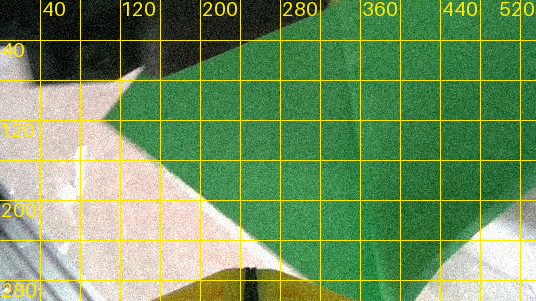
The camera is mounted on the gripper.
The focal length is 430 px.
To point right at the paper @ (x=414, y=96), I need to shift 4.0 centimetres right and 3.4 centimetres up.
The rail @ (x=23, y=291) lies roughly 26.6 centimetres from the fingertips.
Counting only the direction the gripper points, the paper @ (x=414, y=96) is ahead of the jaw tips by 3.0 centimetres.
